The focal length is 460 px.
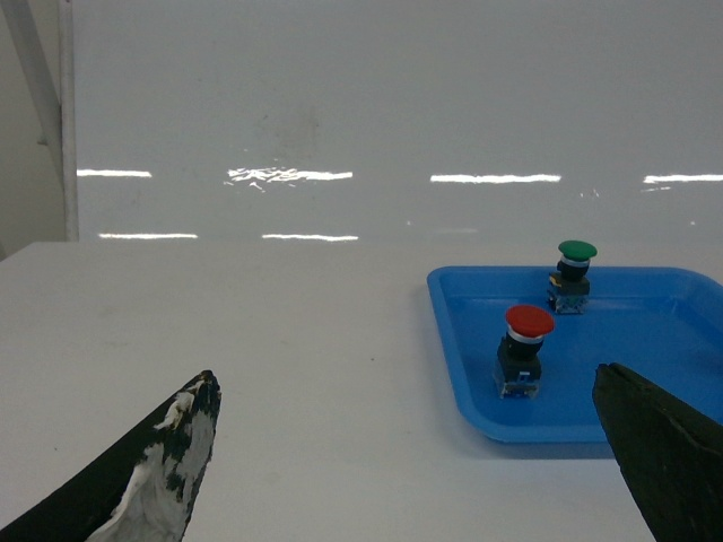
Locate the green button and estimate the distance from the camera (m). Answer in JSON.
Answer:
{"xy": [574, 276], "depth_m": 0.485}

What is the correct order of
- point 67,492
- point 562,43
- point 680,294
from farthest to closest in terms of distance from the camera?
point 562,43 > point 680,294 > point 67,492

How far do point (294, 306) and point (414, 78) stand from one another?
38.1 centimetres

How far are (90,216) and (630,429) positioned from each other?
76.2cm

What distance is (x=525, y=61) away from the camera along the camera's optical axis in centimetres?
66.0

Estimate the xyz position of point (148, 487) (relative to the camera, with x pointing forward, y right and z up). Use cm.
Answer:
(7.1, -3.5, -3.2)

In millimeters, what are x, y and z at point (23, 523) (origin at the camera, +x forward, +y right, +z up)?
(61, -47, -32)

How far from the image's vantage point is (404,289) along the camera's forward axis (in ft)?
1.826

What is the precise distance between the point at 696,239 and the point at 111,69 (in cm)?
90.4

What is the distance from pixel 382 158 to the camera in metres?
0.678

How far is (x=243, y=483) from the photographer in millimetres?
322

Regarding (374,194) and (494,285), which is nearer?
(494,285)

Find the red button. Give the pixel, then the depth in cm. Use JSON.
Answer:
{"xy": [524, 348], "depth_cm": 36.1}

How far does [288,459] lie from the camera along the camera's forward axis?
34.1 centimetres

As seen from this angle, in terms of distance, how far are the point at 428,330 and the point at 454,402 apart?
108 millimetres

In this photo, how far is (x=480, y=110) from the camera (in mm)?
669

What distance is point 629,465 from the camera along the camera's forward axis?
3.54 inches

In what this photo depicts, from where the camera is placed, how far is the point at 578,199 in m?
0.692

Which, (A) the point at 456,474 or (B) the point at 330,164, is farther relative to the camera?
(B) the point at 330,164
